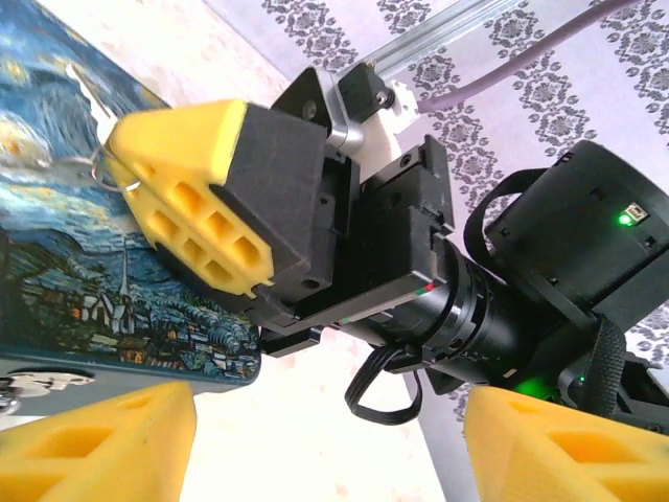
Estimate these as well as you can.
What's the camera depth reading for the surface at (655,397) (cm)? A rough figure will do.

19

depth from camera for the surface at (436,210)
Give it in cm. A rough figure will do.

13

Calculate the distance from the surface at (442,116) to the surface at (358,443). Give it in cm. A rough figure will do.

53

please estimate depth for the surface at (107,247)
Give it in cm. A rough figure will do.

13

